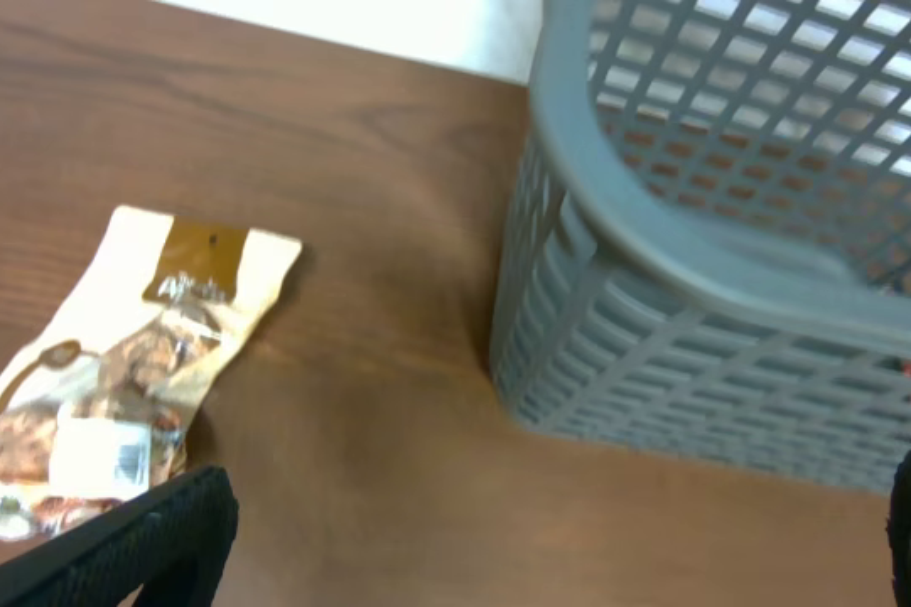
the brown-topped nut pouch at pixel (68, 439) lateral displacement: 22.6 cm left
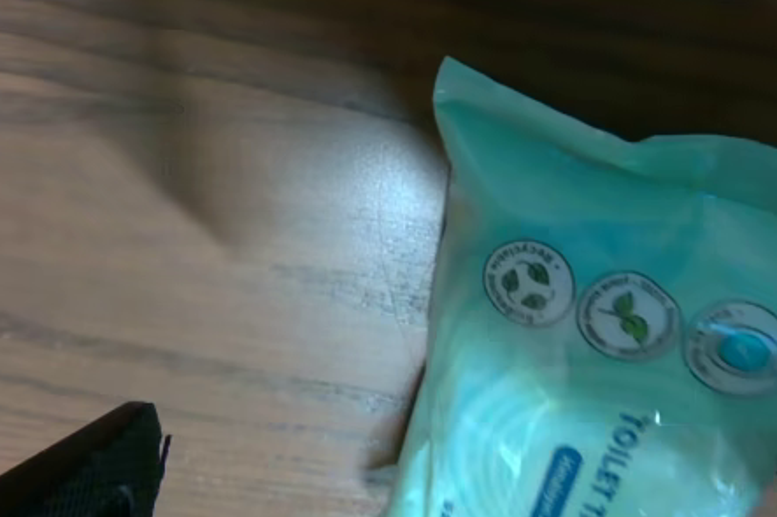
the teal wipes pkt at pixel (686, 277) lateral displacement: 4.5 cm right
